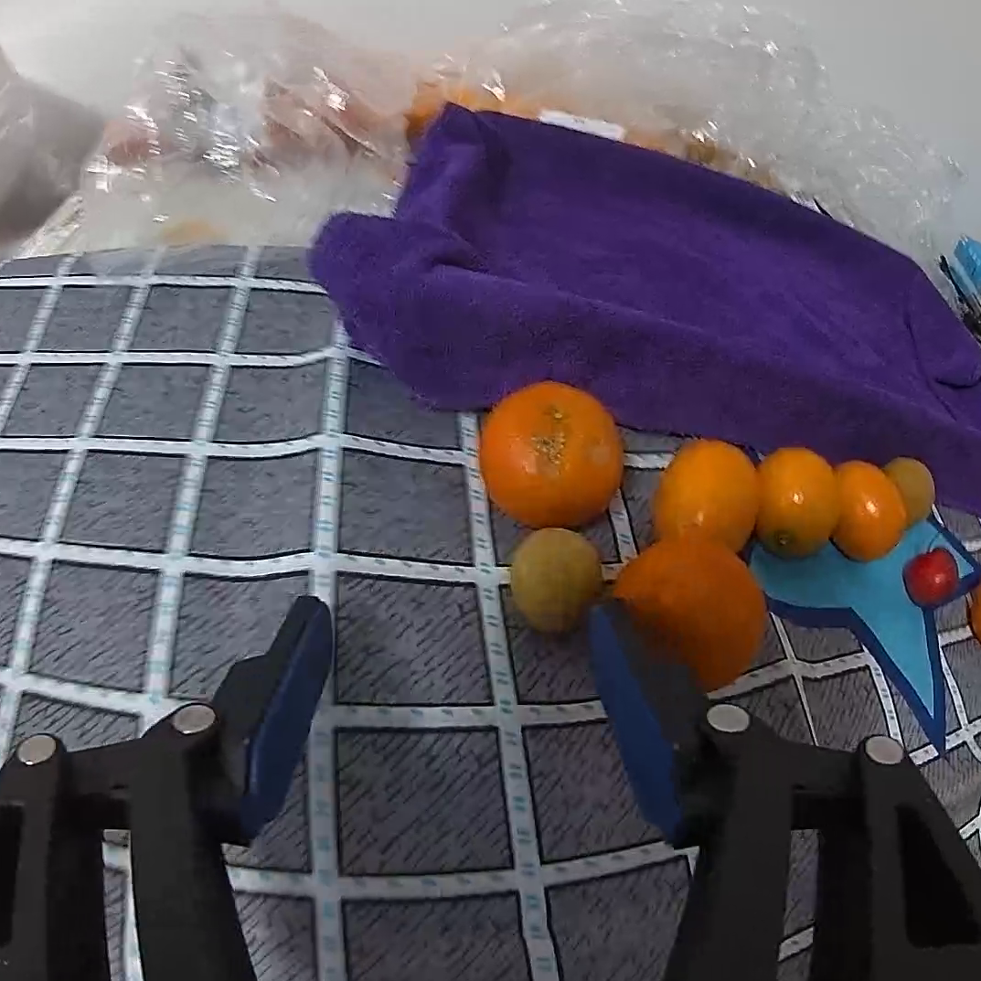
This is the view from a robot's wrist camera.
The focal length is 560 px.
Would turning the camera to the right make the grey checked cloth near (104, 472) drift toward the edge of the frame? yes
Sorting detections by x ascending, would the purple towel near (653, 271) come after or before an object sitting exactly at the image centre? after
